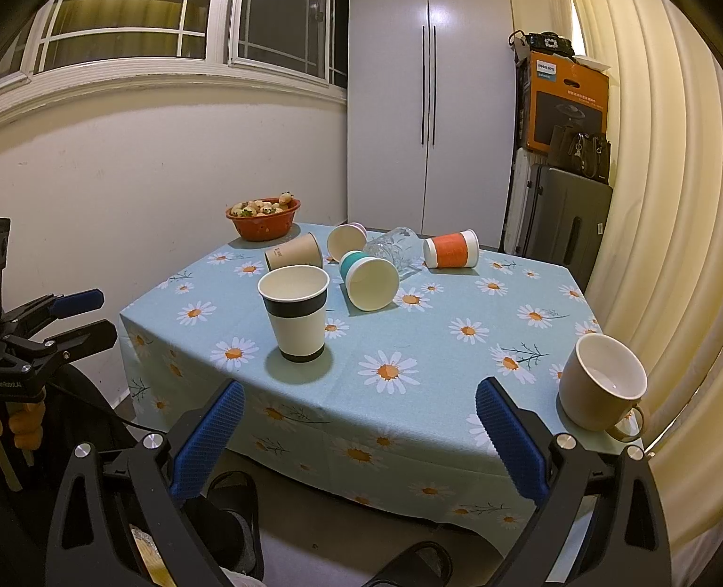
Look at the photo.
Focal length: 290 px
depth of point 467,364 (cm) ... 31.4
kraft cup position in the image ... 293,253
the orange-banded cup z distance from camera (cm) ... 49.8
nearer item, point 277,487 vs point 456,381 ... point 456,381
estimated depth of the teal-banded cup (cm) ... 39.1
